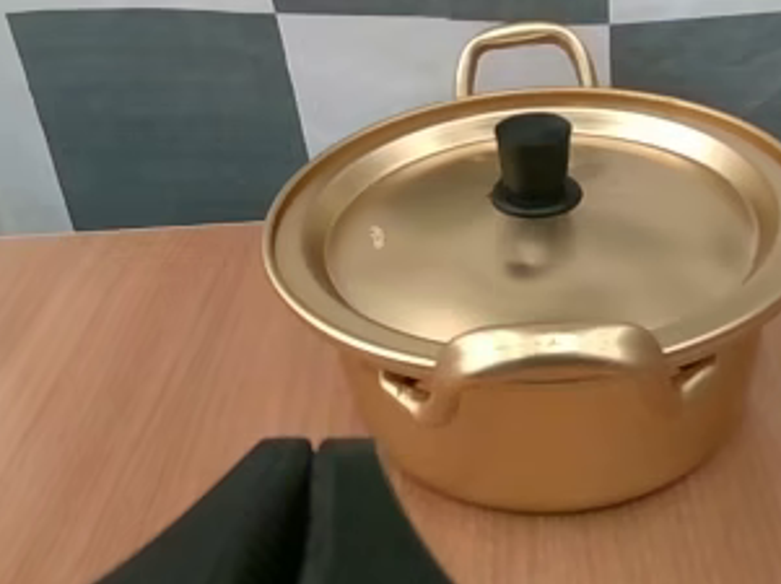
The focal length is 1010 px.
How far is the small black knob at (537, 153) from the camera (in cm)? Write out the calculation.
Physical size ≈ 3.2 cm
Edge pixels: (537, 112), (537, 219)
Size in pixels = 219 − 112 = 107 px
Distance from the camera = focal length × physical size / size in pixels = 1010 × 3.2 / 107 = 30.2 cm
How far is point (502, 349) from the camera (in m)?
0.231
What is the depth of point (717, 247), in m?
0.292
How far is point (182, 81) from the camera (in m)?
0.508
